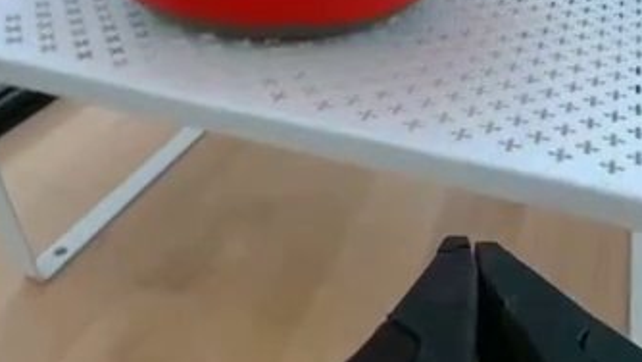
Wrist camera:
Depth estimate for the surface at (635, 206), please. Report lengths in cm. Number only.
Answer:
16.7
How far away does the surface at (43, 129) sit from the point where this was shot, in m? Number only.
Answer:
0.454
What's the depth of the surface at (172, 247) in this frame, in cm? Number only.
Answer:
35.8
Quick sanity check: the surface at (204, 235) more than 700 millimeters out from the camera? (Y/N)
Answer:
N
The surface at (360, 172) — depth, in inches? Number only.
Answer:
16.0
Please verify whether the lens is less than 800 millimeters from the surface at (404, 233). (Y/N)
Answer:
Y
